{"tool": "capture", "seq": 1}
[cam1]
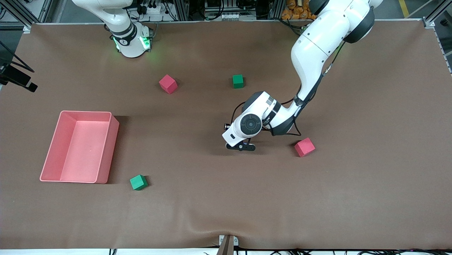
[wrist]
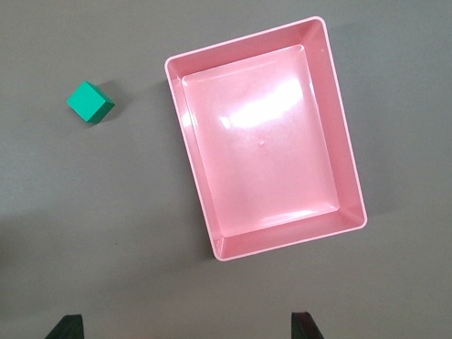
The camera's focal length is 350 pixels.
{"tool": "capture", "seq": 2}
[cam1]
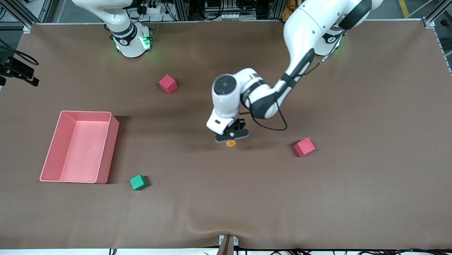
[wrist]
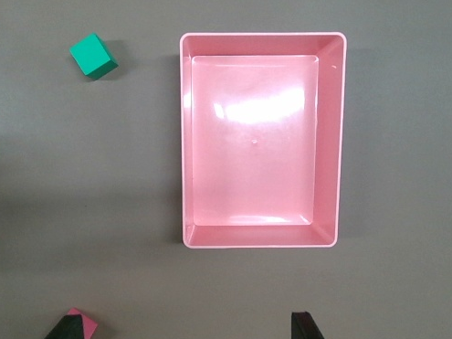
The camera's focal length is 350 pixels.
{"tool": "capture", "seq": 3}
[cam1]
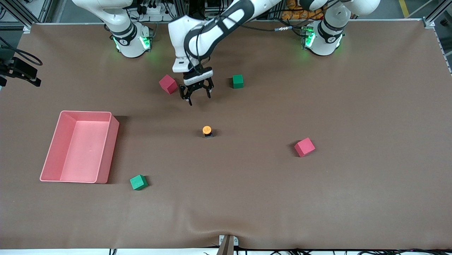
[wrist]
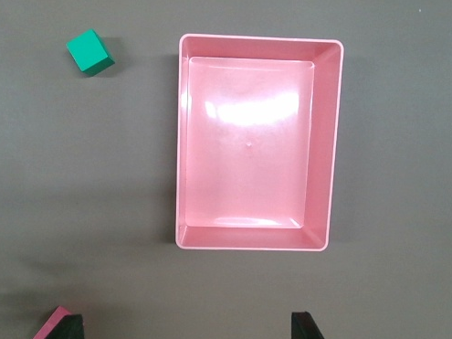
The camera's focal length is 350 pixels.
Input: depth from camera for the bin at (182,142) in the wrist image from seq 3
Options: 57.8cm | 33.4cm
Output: 57.8cm
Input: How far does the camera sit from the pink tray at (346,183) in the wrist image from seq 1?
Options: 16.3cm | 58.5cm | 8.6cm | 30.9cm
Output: 58.5cm
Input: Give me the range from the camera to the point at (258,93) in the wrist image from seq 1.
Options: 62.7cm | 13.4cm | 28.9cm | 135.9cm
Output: 62.7cm
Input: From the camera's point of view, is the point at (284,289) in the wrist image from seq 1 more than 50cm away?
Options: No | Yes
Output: Yes
